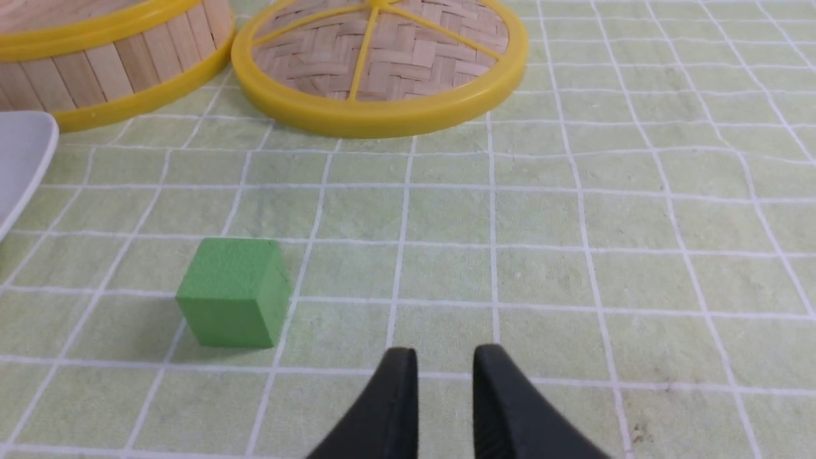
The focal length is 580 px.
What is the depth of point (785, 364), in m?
0.244
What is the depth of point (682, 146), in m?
0.355
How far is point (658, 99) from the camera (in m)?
0.393
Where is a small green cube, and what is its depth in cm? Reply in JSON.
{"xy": [233, 291], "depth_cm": 23.6}
